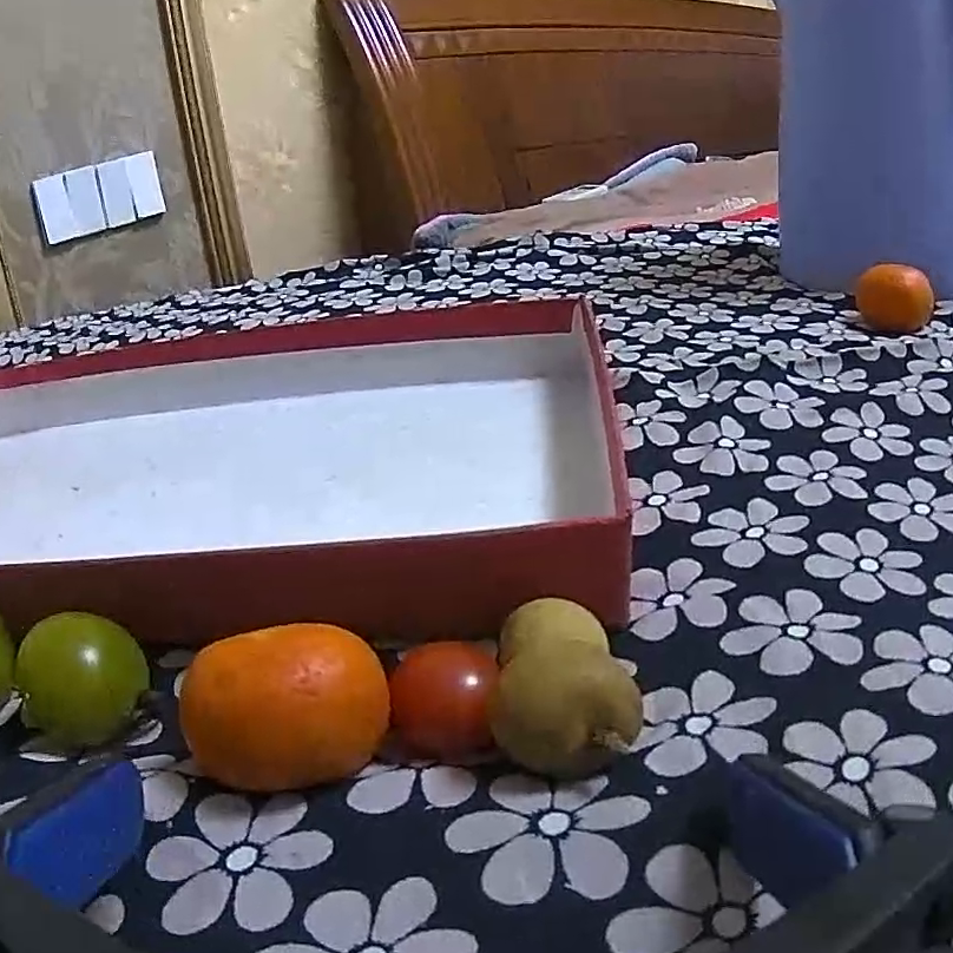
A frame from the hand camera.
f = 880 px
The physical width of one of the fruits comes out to 4.5 cm.
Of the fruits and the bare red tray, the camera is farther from the bare red tray.
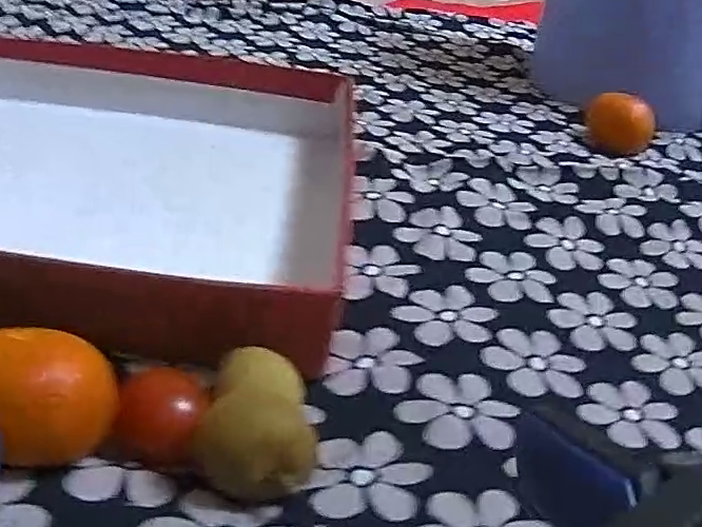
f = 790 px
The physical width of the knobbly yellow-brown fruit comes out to 3.1 cm.
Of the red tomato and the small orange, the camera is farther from the small orange.
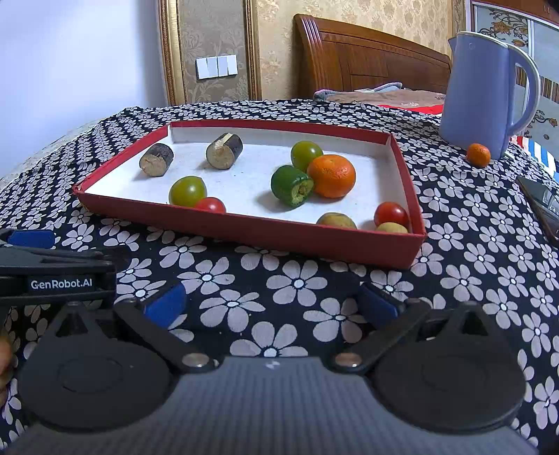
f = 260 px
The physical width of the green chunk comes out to 3.6 cm.
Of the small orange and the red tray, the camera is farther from the small orange.
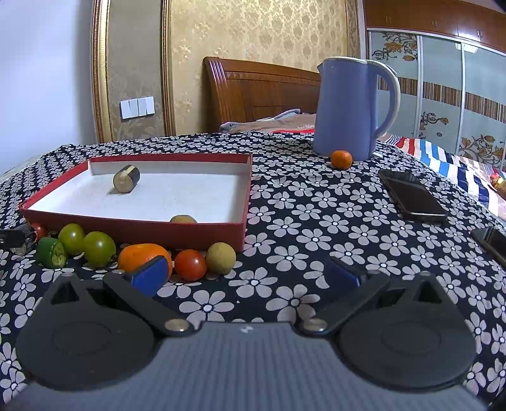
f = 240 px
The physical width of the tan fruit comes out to 2.5 cm.
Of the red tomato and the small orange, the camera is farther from the small orange.
